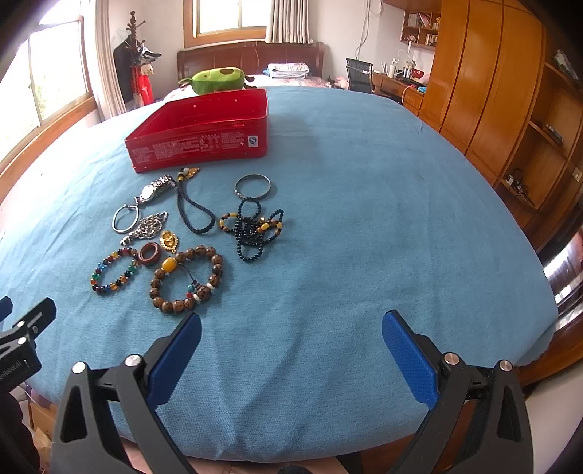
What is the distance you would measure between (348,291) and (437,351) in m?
0.140

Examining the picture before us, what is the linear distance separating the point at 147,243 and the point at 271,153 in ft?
0.783

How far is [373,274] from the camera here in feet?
0.728

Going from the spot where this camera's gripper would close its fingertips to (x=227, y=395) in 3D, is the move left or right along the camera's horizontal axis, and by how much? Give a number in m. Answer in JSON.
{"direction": "left", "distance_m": 0.051}

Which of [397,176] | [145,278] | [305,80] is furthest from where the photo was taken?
[305,80]

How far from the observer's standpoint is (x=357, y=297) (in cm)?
20.5

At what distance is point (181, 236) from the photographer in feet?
0.777

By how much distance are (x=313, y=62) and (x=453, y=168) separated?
2690 millimetres

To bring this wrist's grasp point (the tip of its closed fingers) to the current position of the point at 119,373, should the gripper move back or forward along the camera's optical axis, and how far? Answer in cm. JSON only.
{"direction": "back", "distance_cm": 7.8}

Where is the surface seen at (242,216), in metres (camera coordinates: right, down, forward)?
(-0.057, -0.038, 0.259)

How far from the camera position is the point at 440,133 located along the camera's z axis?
57.55 inches

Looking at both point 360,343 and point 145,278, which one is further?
point 145,278

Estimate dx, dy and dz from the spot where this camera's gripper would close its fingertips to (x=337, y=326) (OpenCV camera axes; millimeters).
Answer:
(40, 33, 58)

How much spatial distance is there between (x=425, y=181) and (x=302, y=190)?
239 mm

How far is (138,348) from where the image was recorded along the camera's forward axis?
0.157 metres

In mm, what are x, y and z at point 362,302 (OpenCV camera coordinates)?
(69, 51, 202)

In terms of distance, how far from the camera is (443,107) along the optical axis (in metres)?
1.306

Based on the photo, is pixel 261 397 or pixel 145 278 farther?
pixel 145 278

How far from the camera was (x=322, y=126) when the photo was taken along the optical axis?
435 millimetres

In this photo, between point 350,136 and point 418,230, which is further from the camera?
point 350,136

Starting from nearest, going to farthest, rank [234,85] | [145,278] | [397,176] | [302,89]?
[145,278], [397,176], [234,85], [302,89]

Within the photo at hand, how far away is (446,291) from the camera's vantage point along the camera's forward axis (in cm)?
21.1

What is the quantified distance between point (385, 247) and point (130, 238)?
0.313m

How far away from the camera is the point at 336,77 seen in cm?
228.0

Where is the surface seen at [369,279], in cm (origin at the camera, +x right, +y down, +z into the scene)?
(8.0, 3.2, 21.8)

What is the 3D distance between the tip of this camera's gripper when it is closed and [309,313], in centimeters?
7.0
